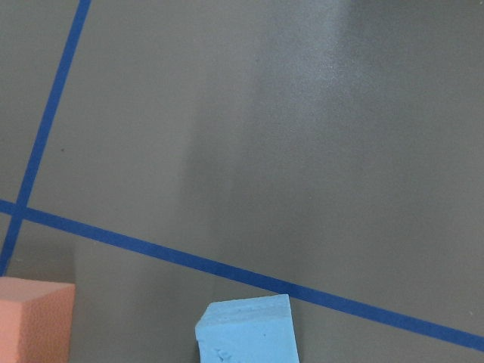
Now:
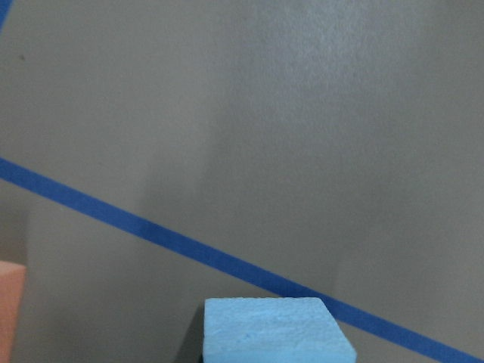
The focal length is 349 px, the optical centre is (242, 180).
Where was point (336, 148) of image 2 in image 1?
[274, 170]
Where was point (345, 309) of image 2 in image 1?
[298, 288]
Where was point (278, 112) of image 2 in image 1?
[228, 151]
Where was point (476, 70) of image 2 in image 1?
[368, 97]
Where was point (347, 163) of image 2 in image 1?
[283, 179]
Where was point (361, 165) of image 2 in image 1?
[294, 180]
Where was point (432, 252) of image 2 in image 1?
[358, 236]
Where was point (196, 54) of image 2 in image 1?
[167, 121]
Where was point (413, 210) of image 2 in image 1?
[338, 207]
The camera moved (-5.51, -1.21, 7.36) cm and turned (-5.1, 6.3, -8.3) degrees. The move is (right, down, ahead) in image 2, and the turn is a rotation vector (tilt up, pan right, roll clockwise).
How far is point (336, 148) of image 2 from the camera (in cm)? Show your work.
Same point in image 1: (274, 170)
Lens distortion: small
Without the rotation = (274, 170) rotated by (5.1, -6.3, 8.3) degrees = (239, 141)
Parallax in x = 239 - 336 = -97 px
Pixels from centre = 239 - 242 = -3 px
Depth = (focal length * move right - pixels from centre * move ahead) / parallax = (349 * (-5.51) - (-3) * 7.36) / (-97) = (-1922.99 - (-22.08)) / (-97) = -1900.91 / (-97) = 19.6 cm
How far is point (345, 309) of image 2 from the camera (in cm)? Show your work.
Same point in image 1: (298, 288)
Lens distortion: small
Without the rotation = (298, 288) rotated by (5.1, -6.3, 8.3) degrees = (245, 258)
Parallax in x = 245 - 345 = -100 px
Pixels from centre = 245 - 242 = 3 px
Depth = (focal length * move right - pixels from centre * move ahead) / parallax = (349 * (-5.51) - 3 * 7.36) / (-100) = (-1922.99 - 22.08) / (-100) = -1945.07 / (-100) = 19.5 cm
